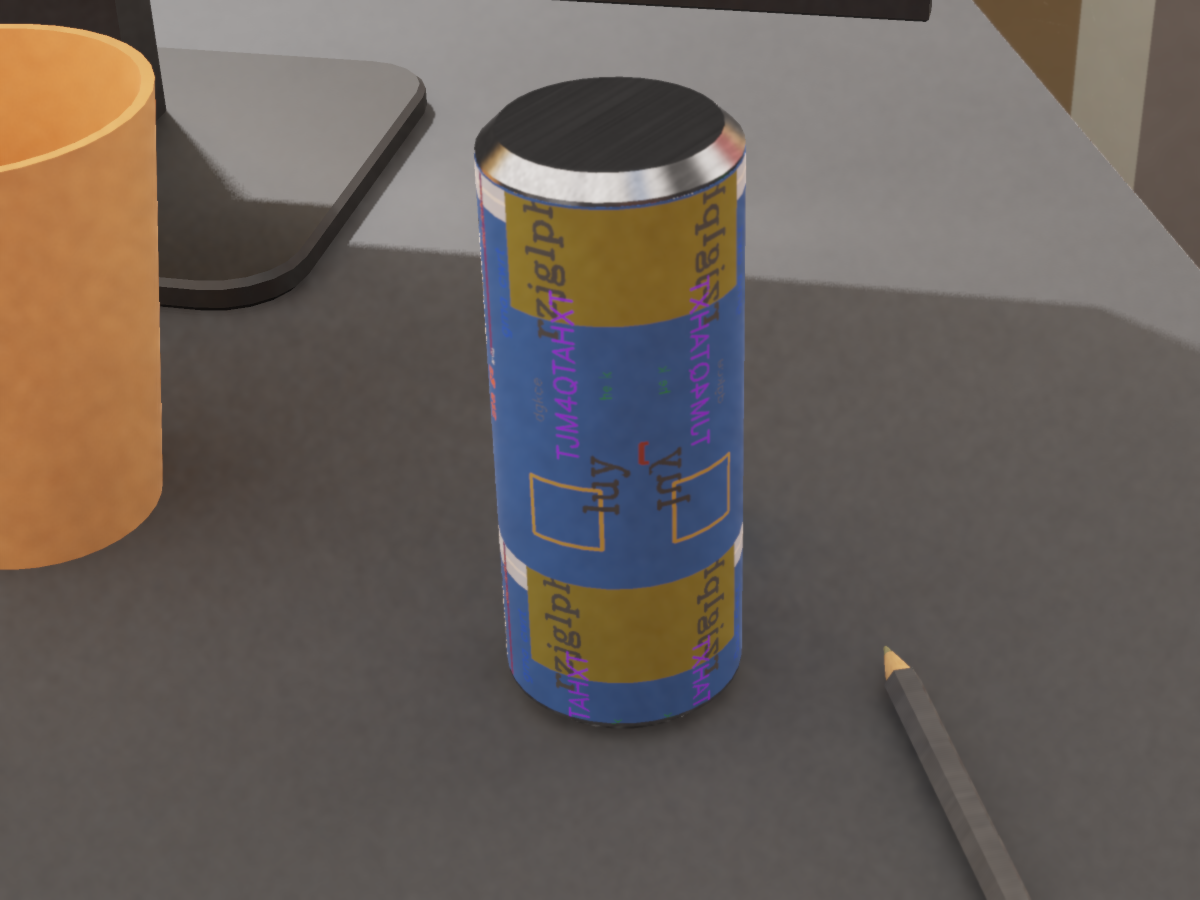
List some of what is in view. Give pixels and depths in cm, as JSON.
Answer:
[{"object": "can", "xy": [617, 392], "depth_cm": 41.9}]

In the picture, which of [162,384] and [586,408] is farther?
[162,384]

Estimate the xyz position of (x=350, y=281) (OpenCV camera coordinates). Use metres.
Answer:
(-0.075, -0.051, 0.648)

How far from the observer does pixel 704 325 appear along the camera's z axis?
419mm

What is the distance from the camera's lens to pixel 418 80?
75.0 centimetres

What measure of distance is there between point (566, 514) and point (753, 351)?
18.1 centimetres

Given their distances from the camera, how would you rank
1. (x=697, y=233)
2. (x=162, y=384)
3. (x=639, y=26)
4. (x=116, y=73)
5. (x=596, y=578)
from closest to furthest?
(x=697, y=233)
(x=596, y=578)
(x=116, y=73)
(x=162, y=384)
(x=639, y=26)

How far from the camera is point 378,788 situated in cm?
45.7

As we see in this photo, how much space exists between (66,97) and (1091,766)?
29.3 cm

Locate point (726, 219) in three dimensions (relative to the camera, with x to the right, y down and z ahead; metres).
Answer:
(0.024, -0.044, 0.412)

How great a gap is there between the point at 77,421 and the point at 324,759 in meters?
0.11

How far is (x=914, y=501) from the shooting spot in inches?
21.31

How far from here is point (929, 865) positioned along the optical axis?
1.420ft

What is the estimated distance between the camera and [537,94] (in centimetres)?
42.9

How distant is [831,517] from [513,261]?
154 mm

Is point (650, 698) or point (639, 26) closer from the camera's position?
point (650, 698)

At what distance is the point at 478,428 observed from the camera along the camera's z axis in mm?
576

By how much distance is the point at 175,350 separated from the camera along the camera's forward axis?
0.62 meters
